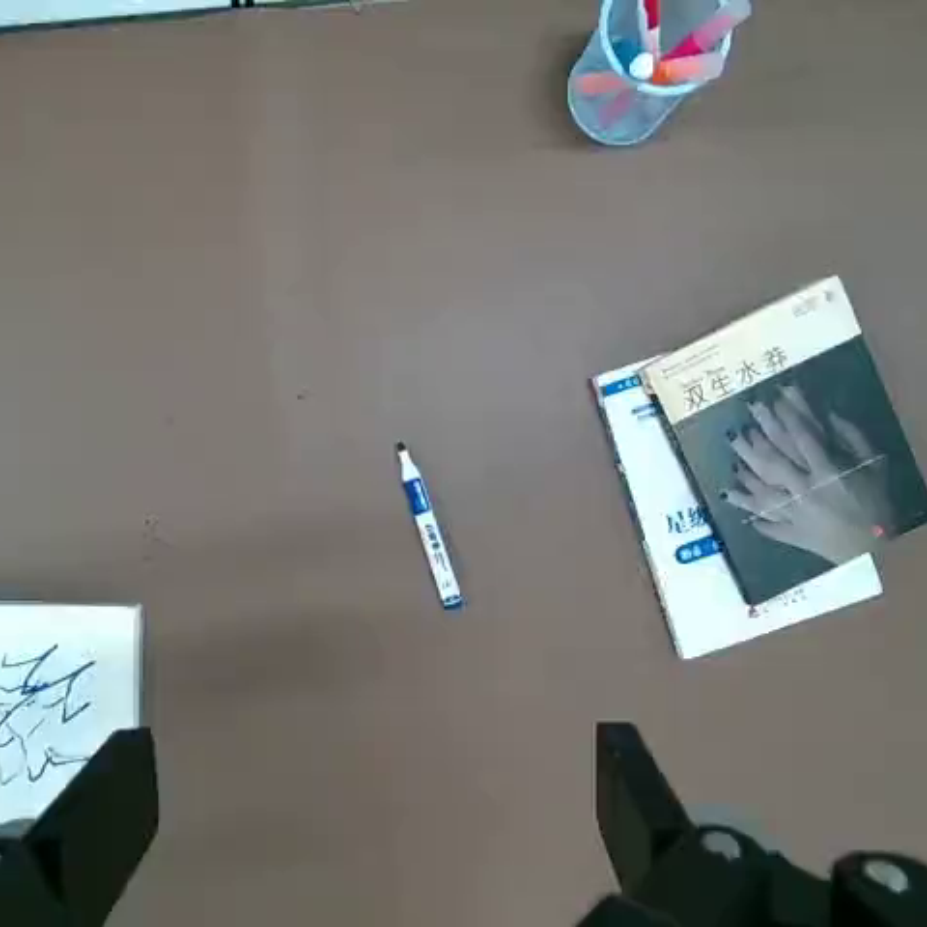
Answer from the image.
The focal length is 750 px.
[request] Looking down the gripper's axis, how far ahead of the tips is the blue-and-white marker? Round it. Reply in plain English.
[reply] Along the gripper's pointing direction, the blue-and-white marker lies ahead of the fingertips by 43 centimeters.
